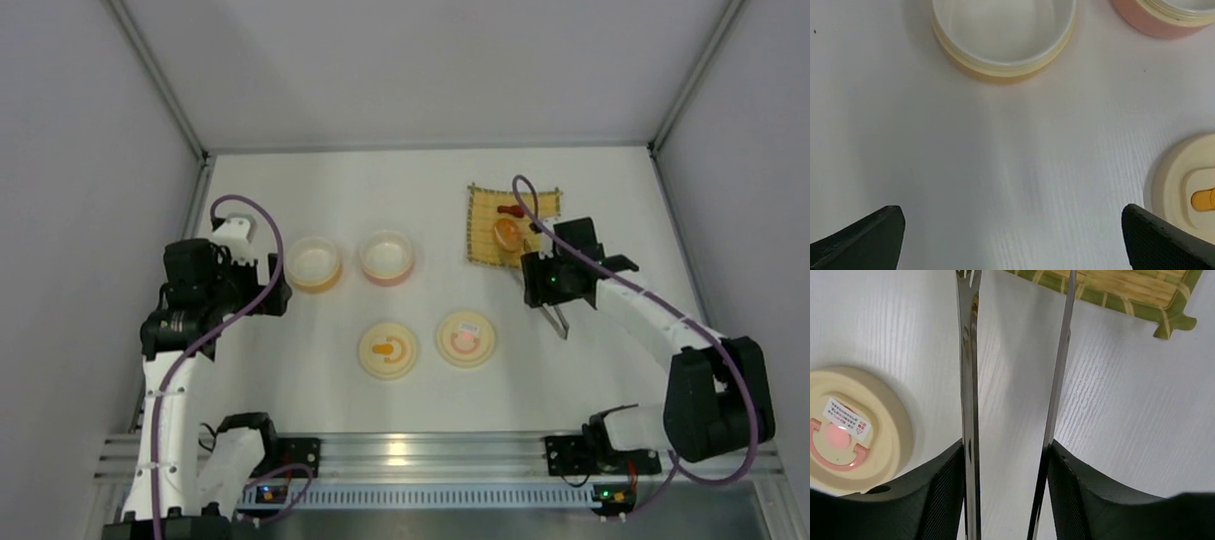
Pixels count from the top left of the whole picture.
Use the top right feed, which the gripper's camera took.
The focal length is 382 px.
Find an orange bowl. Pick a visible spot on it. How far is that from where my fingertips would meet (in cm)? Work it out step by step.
Where the fingertips would meet: pixel (1009, 214), depth ~ 14.9 cm
Orange bowl: pixel (1003, 3), depth ~ 32.9 cm
Ahead = object depth - fingertip depth = 32.9 - 14.9 = 18.0 cm
Right of the fingertips ~ -0.3 cm
Down from the fingertips ~ -16.0 cm
Straight-line distance = sqrt(ahead**2 + right**2 + down**2) = sqrt(18.0**2 + (-0.3)**2 + (-16.0)**2) = 24.1 cm
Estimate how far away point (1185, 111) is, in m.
0.348
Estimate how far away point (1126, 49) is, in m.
0.344
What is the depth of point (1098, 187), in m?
0.340
